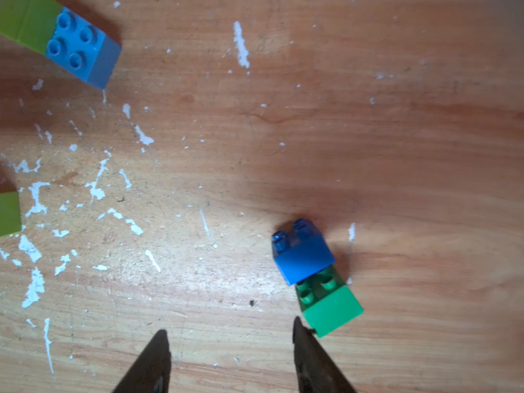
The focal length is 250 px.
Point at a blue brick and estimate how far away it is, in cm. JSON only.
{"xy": [304, 255], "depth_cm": 14.6}
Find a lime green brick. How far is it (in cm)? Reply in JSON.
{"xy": [7, 206], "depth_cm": 19.4}
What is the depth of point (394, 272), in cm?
17.3
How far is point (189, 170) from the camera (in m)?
0.181
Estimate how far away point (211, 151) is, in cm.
17.7
